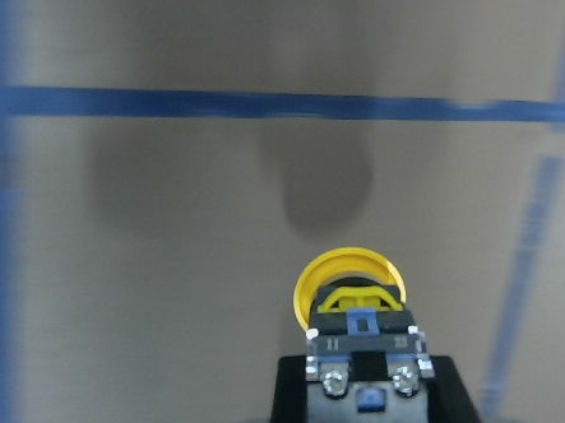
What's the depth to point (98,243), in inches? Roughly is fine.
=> Roughly 9 in.
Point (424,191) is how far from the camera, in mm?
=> About 270 mm from the camera.
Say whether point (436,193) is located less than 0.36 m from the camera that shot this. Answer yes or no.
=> yes
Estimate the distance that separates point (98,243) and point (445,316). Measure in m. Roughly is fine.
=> Around 0.17 m, point to point.
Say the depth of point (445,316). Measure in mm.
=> About 305 mm.
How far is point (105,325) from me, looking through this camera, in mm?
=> Point (105,325) sits about 247 mm away.
